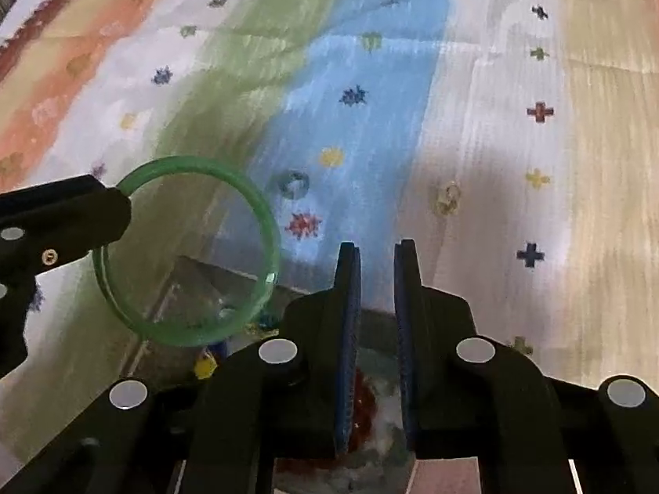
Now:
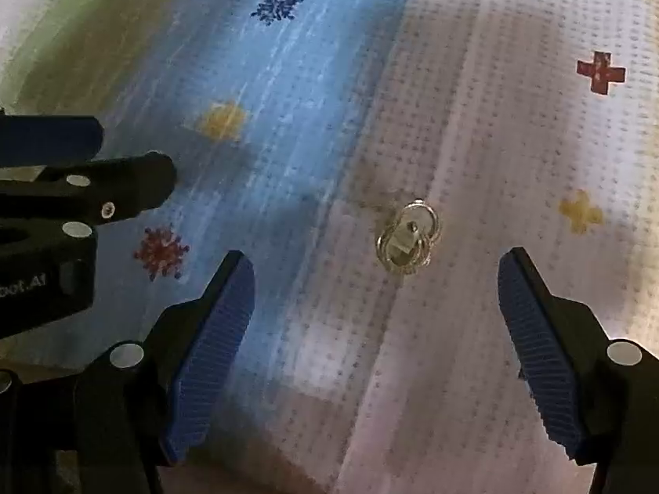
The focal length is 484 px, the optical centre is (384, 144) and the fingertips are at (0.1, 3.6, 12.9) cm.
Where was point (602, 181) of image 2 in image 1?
[547, 163]
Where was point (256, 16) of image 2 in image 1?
[342, 102]
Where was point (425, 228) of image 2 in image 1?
[455, 193]
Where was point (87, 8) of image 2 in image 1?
[219, 99]
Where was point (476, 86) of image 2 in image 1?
[472, 127]
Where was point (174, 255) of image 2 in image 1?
[312, 225]
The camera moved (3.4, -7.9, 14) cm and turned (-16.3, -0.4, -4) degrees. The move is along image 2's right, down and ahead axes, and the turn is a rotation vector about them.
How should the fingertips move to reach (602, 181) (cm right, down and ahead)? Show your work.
Same point in image 1: (547, 163)
Lens distortion: large, but it has little effect on this depth
Without the rotation = (547, 163) rotated by (16.3, 0.4, 4) degrees = (558, 35)
Disparity in y = 35 − 181 = -146 px
Pixels from centre = 35 − 144 = -109 px
Depth = (focal length × move down − pixels from centre × move ahead) ÷ disparity = (484 × (-7.9) − (-109) × 14) ÷ (-146) = (-3823.6 − (-1526)) ÷ (-146) = -2297.6 ÷ (-146) = 15.7 cm
Right of the camera ≈ 7.7 cm
Down from the camera ≈ 1.3 cm
From the fingertips = (right, down, depth) − fingertips = (7.7, 1.3, 15.7) − (0.1, 3.6, 12.9) = (7.6, -2.3, 2.8) cm
Would closing now pinch that exact spot? no
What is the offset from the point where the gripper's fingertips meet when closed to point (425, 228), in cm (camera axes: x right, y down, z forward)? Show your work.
Same point in image 1: (455, 193)
Lens distortion: small
Without the rotation = (455, 193) rotated by (16.3, 0.4, 4) degrees = (460, 59)
Disparity in y = 59 − 228 = -169 px
Pixels from centre = 59 − 144 = -85 px
Depth = (focal length × move down − pixels from centre × move ahead) ÷ disparity = (484 × (-7.9) − (-85) × 14) ÷ (-169) = (-3823.6 − (-1190)) ÷ (-169) = -2633.6 ÷ (-169) = 15.6 cm
Right of the camera = (x − centre x) × depth ÷ focal length = (425 − 384) × 15.6 ÷ 484 = 1.3 cm
Down from the camera = (y − centre y) × depth ÷ focal length = (228 − 144) × 15.6 ÷ 484 = 2.7 cm
From the fingertips = (right, down, depth) − fingertips = (1.3, 2.7, 15.6) − (0.1, 3.6, 12.9) = (1.2, -0.9, 2.7) cm
Would closing now pinch that exact spot? no
